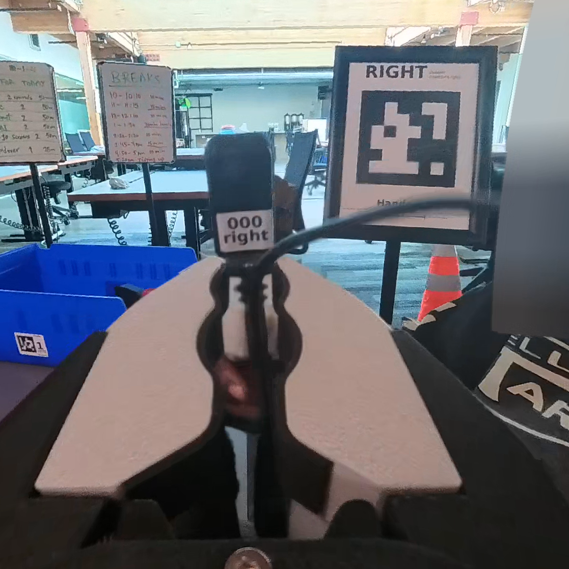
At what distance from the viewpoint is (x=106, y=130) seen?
1.401m

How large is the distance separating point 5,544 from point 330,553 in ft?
0.143

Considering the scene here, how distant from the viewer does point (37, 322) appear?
0.445m

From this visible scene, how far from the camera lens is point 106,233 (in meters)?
4.104

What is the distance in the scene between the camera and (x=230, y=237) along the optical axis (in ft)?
0.956

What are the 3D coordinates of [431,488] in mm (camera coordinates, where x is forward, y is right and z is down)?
(64, 22, 31)

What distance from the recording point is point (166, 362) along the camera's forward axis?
0.275ft

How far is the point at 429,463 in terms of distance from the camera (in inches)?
2.67

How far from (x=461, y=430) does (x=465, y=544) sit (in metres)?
0.020

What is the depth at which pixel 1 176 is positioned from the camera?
3.006m

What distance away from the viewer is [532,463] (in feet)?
0.227

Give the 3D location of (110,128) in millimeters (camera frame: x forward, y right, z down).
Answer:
(1402, -619, -549)

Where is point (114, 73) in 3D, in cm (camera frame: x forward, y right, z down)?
(134.7, -57.9, -71.0)

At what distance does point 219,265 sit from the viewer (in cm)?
11.8
